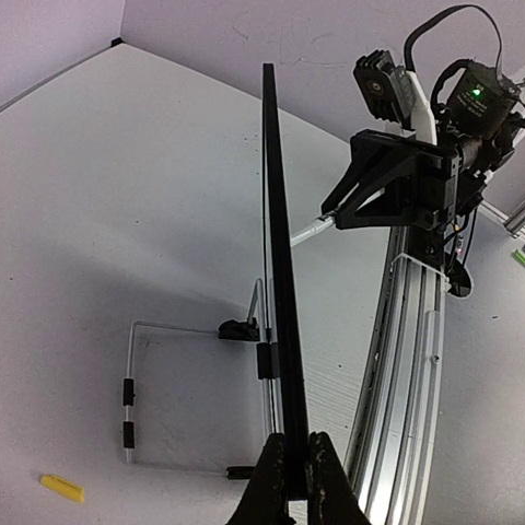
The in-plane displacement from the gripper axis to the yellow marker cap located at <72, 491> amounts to 21 centimetres left and 21 centimetres down.
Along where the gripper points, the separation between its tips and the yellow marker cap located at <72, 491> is 7 centimetres.
